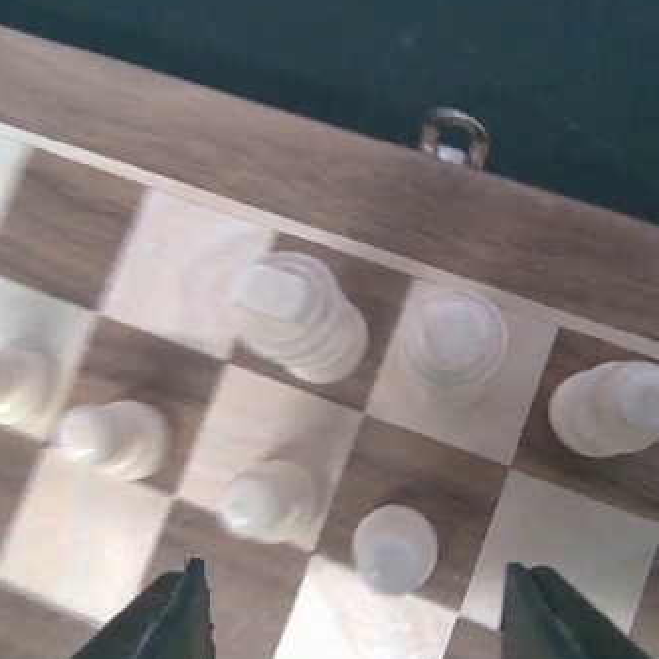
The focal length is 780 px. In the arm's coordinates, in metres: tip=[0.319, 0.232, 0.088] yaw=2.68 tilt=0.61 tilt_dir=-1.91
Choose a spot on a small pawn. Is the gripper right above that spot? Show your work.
Small pawn: pixel (396, 549)
Spot straight below the gripper: (372, 574)
Gap right in the picture ≈ 0.004 m
Gap up in the picture ≈ 0.004 m
Picture right, in the arm's axes = (cos(yaw), sin(yaw)) = (cos(2.68), sin(2.68)) = (-0.895, 0.445)
Picture up, in the arm's axes = (-sin(yaw), cos(yaw)) = (-0.445, -0.895)
Move = gap right × picture right + gap up × picture up = 0.004 × (-0.895, 0.445) + 0.004 × (-0.445, -0.895) = (-0.005, -0.002) m
New position = tip + move = (0.319, 0.232) + (-0.005, -0.002) = (0.314, 0.230) m
Length of the move = √((-0.005)² + (-0.002)²) = 0.005 m
Lined up (within 0.02 m)? 0.005 < 0.02, so yes
